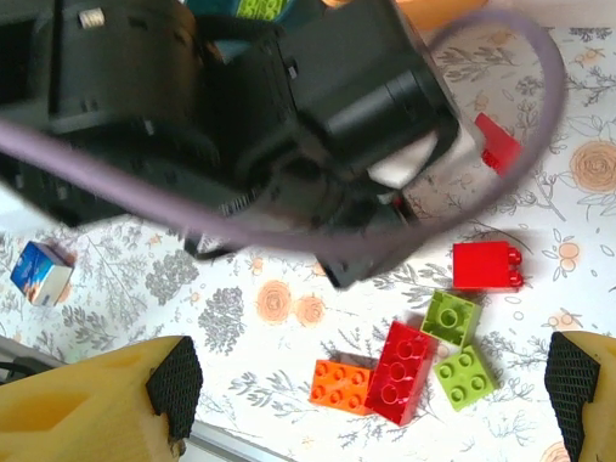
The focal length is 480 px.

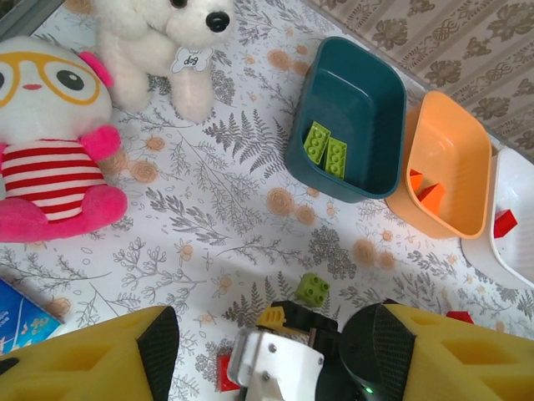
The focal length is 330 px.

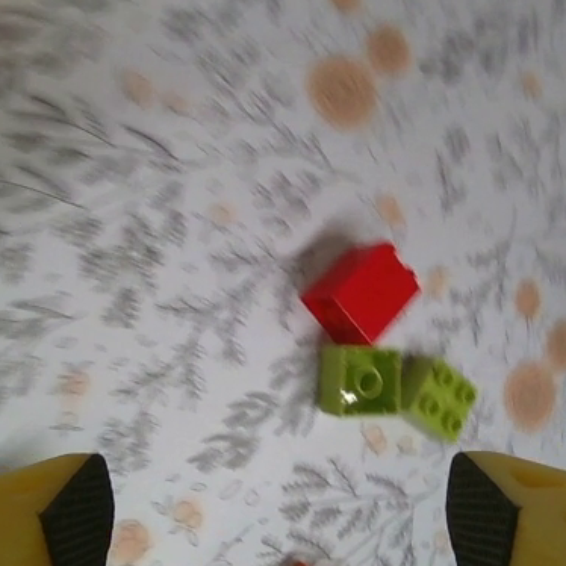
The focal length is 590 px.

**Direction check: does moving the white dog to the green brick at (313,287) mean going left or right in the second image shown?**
Right

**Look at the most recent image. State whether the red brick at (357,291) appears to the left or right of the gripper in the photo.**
Right

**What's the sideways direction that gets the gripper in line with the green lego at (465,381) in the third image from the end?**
Right

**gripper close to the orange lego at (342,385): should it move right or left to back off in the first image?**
Right

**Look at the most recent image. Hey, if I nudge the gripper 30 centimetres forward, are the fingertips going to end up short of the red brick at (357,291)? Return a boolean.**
False

